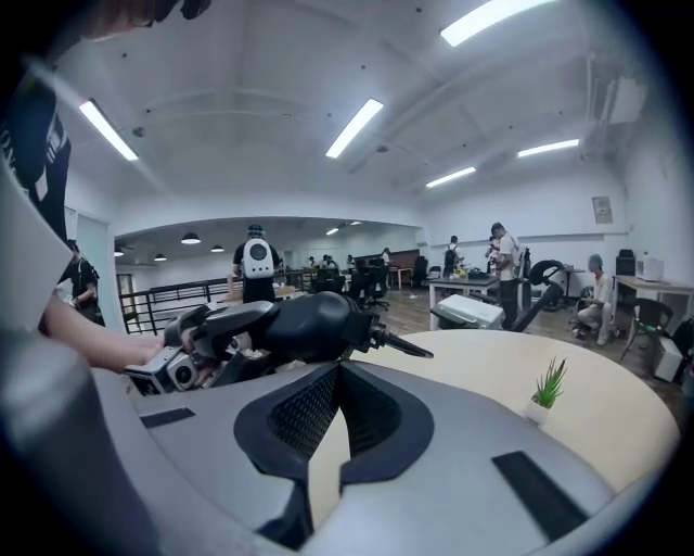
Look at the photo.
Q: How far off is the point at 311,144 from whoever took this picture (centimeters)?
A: The camera is 268.8 centimeters from the point at 311,144.
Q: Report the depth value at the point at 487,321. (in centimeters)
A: Maybe 78.4 centimeters.
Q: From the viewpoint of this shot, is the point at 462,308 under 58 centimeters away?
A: No
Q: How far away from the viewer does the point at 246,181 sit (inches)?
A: 103.7 inches.
